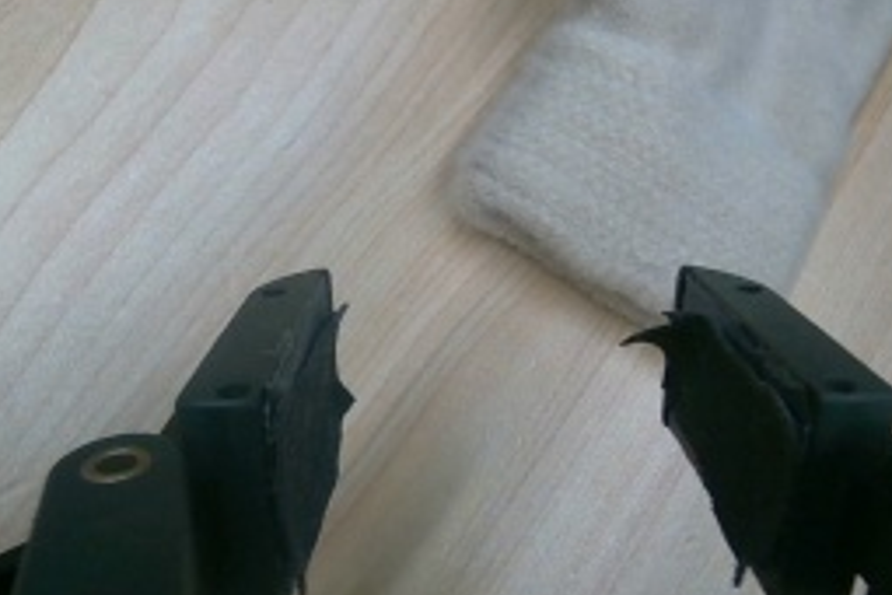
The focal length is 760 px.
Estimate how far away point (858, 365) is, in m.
0.081
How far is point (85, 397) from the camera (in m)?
0.145
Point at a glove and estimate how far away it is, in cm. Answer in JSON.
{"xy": [652, 155], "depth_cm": 18.4}
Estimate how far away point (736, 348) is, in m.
0.091
